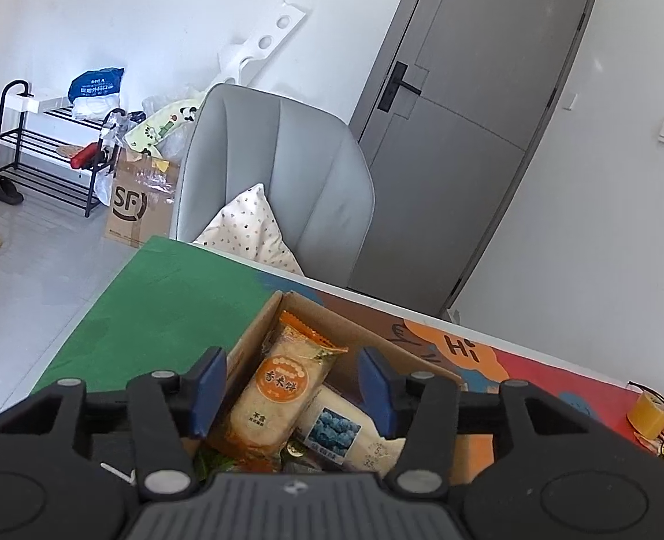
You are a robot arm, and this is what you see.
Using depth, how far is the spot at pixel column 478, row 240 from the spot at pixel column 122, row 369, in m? roughly 1.90 m
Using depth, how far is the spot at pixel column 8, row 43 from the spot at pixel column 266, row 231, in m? roughly 1.84 m
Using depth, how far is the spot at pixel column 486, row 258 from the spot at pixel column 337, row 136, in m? roughly 1.27 m
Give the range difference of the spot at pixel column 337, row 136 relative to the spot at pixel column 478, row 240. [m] roughly -1.08 m
